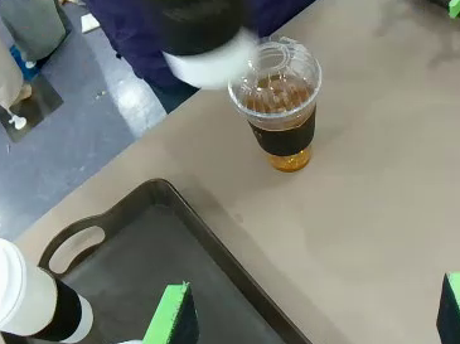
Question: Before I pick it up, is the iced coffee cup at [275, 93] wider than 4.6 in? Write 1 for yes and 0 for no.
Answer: 0

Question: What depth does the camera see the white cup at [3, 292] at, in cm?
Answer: About 35.5 cm

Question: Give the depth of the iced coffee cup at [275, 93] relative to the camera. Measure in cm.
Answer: About 43.5 cm

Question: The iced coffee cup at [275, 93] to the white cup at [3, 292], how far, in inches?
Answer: About 12.3 in

